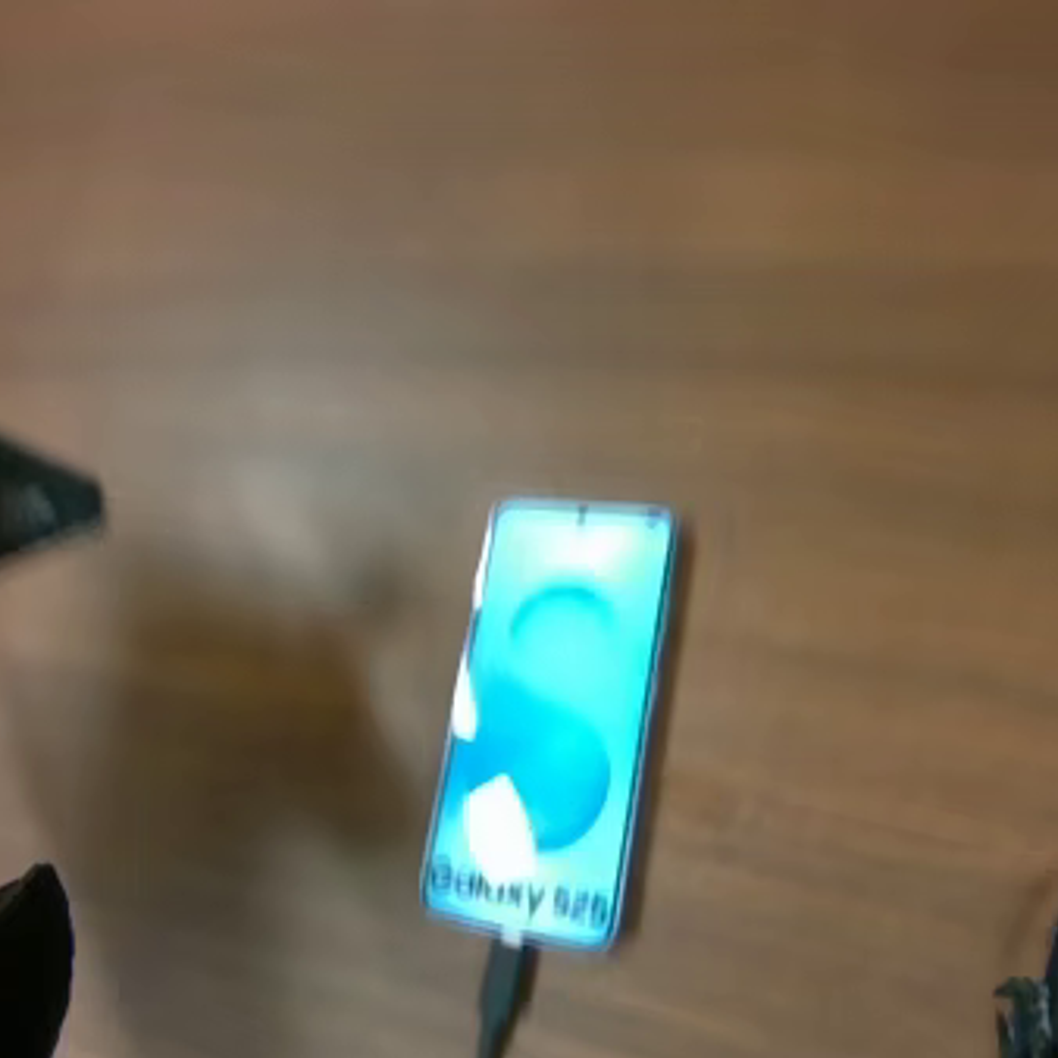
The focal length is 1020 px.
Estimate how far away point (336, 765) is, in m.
0.363
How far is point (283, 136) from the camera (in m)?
0.458
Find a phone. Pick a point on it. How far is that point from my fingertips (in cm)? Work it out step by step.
Where the fingertips would meet: at (557, 934), depth ≈ 9.5 cm
Phone: at (574, 583), depth ≈ 34.7 cm
Forward = object depth − fingertip depth = 34.7 − 9.5 = 25.2 cm
Right of the fingertips ≈ 0.5 cm
Down from the fingertips ≈ -2.7 cm
Total distance = √(forward² + right² + down²) = √(25.2² + 0.5² + (-2.7)²) = 25.3 cm
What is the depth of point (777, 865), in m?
0.311
